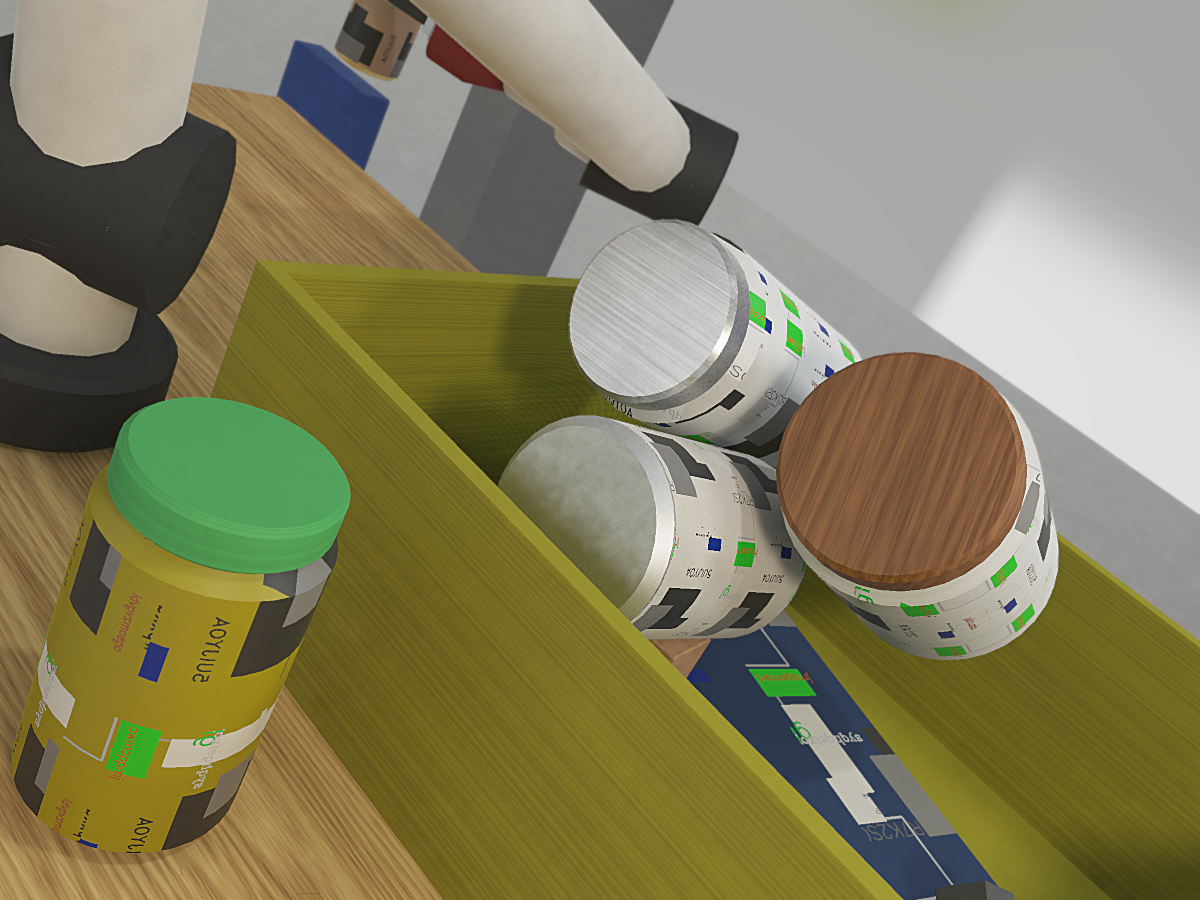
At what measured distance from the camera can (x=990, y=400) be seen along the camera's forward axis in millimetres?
386

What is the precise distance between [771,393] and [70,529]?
0.870 ft

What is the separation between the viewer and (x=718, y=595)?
1.341ft

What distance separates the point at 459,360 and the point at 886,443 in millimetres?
199

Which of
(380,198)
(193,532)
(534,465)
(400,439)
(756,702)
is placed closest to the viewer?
(193,532)

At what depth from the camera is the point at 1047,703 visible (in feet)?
1.790

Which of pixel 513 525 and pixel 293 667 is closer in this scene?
pixel 513 525

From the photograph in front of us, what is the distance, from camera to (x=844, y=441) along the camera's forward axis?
1.314ft

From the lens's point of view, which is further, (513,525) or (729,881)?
(513,525)

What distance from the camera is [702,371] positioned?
1.362ft

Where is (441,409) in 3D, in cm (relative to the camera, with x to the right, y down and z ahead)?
(-7.0, -1.8, 52.7)

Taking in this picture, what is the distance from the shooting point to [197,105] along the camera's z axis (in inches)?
34.38

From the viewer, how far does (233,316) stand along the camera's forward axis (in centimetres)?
63.3

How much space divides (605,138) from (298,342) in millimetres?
339

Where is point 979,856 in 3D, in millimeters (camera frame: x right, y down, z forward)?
(164, 175, 517)

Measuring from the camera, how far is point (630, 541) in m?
0.377

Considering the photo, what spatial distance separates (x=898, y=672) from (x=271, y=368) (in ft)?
1.129
